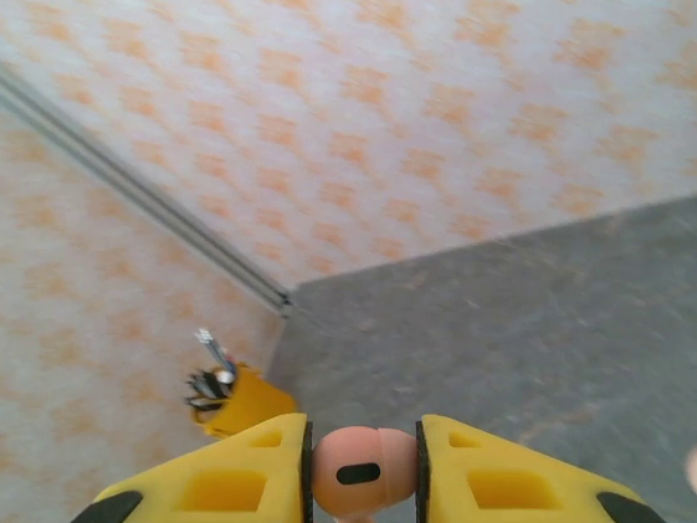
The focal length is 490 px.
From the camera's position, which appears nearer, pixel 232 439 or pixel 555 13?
pixel 232 439

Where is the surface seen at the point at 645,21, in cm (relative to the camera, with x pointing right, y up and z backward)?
(25.1, 20.3, -39.6)

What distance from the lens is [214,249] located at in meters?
0.854

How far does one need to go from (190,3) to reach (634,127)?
471 millimetres

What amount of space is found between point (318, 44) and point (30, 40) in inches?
14.81

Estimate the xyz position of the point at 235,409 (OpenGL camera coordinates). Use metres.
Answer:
(-0.147, -0.193, -0.640)

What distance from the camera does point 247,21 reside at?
19.71 inches

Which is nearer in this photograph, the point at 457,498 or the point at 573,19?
the point at 457,498

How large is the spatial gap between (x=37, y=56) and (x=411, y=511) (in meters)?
0.706

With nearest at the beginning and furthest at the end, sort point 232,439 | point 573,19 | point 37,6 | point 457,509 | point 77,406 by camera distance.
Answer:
point 457,509 < point 232,439 < point 573,19 < point 37,6 < point 77,406

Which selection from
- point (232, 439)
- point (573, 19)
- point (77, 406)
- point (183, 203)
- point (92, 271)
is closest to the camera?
point (232, 439)

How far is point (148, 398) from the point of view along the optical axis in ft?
2.434

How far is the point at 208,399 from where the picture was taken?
26.78 inches

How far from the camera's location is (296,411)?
716 millimetres

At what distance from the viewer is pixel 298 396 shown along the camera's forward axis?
0.733 m

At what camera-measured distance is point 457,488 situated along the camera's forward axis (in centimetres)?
6.5

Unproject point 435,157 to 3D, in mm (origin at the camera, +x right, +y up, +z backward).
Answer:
(105, 126, -580)

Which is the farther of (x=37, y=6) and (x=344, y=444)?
(x=37, y=6)

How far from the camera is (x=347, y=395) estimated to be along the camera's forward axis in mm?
673

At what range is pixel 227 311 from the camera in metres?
0.880

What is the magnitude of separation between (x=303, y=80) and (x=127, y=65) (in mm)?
227

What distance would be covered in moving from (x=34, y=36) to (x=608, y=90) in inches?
25.79

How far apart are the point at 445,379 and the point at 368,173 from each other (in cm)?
27.8
